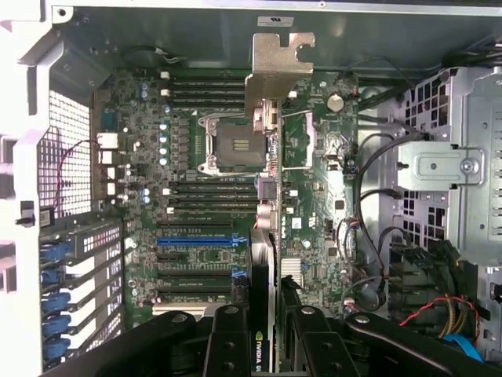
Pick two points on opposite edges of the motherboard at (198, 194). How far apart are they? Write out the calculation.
Real size ≈ 29.2 cm
Edge pixels: (107, 199), (351, 188)
Apparent size = √((351 − 107)² + (199 − 188)²) = 244 px
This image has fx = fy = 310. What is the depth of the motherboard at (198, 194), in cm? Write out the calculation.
Distance = focal length × real size ÷ apparent size = 310 × 29.2 ÷ 244 = 37.1 cm
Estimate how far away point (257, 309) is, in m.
0.136
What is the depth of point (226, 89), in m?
0.367
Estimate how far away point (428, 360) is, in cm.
8.3
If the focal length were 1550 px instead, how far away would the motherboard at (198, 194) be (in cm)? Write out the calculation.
Distance = focal length × real size ÷ apparent size = 1550 × 29.2 ÷ 244 = 185.5 cm
